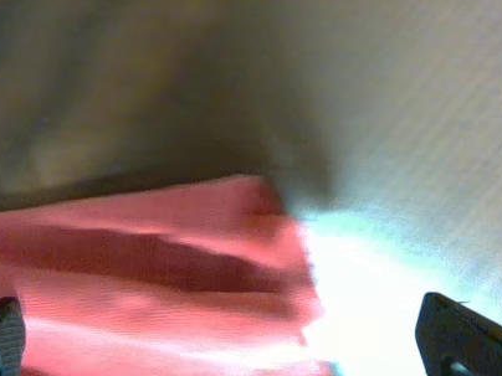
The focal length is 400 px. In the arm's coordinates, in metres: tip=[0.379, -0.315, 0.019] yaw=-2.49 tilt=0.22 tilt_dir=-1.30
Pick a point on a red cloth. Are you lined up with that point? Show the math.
Red cloth: pixel (158, 279)
Spot straight below the gripper: (208, 274)
Error right in the picture ≈ -0.015 m
Error up in the picture ≈ -0.001 m
Picture right, in the arm's axes = (cos(yaw), sin(yaw)) = (cos(-2.49), sin(-2.49)) = (-0.795, -0.606)
Picture up, in the arm's axes = (-sin(yaw), cos(yaw)) = (0.606, -0.795)
Move = error right * picture right + error up * picture up = -0.015 * (-0.795, -0.606) + (-0.001) * (0.606, -0.795) = (0.011, 0.010) m
New position = tip + move = (0.379, -0.315) + (0.011, 0.010) = (0.390, -0.305) m
Distance to move = sqrt(0.011^2 + 0.010^2) = 0.015 m
Lined up (within 0.02 m)? 0.015 < 0.02, so yes
